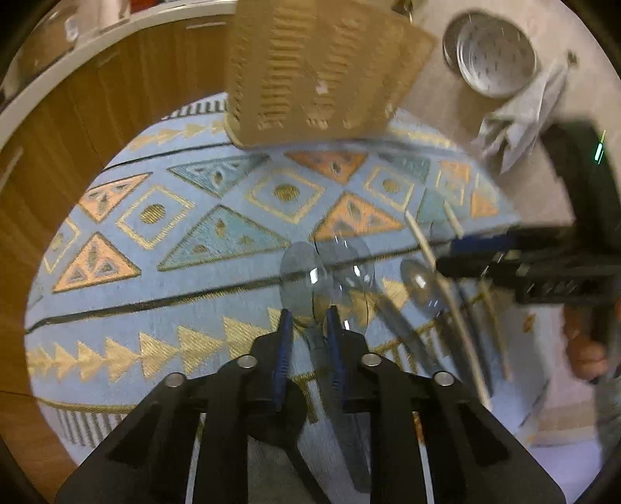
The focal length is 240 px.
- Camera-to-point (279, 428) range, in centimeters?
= 10.3
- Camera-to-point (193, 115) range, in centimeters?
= 19.7
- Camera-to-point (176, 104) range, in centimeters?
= 74.2
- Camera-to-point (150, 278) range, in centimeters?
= 12.5
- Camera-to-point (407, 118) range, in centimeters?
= 30.2
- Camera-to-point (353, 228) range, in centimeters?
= 17.7
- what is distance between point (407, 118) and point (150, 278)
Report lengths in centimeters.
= 38.3
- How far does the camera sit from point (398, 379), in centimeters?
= 6.8
